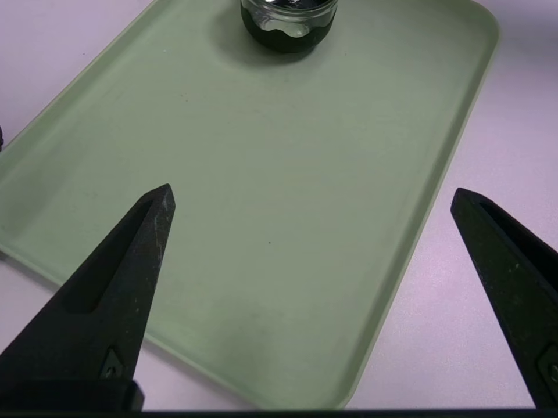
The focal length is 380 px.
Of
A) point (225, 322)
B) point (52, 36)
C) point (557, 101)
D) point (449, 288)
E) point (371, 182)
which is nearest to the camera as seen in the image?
point (225, 322)

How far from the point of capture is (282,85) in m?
0.300

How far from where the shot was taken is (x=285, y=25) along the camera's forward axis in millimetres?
273

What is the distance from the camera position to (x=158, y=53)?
0.300 metres

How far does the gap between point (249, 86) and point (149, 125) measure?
0.270ft

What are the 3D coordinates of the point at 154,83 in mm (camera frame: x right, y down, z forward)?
(-96, -96, 289)

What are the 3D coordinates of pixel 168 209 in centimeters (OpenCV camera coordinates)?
(-3.5, 0.0, 11.7)

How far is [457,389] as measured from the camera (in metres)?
0.228

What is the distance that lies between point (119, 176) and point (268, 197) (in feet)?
0.340

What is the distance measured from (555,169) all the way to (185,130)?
293mm

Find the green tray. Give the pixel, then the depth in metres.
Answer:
[261, 233], 0.252 metres

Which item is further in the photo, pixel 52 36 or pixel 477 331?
pixel 52 36

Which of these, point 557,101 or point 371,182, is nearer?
point 371,182

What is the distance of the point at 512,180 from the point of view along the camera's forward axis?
0.948 feet

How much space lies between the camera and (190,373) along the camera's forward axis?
219mm

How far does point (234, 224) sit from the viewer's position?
0.828ft

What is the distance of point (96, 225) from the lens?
0.799ft

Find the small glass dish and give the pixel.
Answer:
(289, 23)

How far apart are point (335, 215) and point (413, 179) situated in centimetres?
6.9
